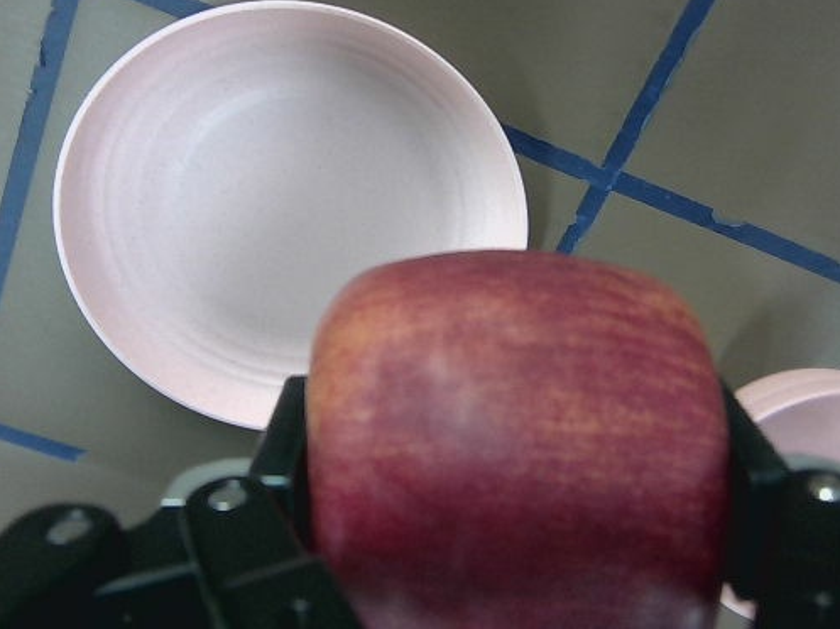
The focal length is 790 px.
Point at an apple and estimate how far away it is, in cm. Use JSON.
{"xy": [518, 416], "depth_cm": 11.5}
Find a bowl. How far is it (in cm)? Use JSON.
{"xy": [272, 147], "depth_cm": 34.0}
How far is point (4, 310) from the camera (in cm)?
37.1
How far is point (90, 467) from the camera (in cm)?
40.5
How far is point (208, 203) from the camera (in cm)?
34.8
